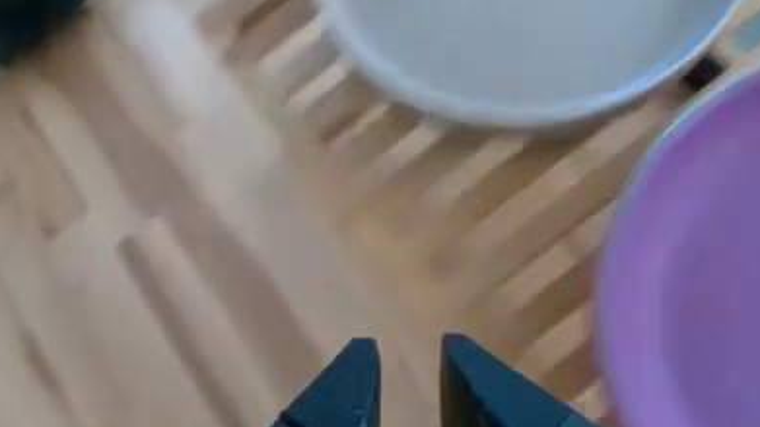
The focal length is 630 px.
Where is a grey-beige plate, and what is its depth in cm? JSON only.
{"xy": [533, 2], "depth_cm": 27.9}
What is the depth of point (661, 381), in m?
0.210
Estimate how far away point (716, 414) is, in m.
0.210
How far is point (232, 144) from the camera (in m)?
0.498
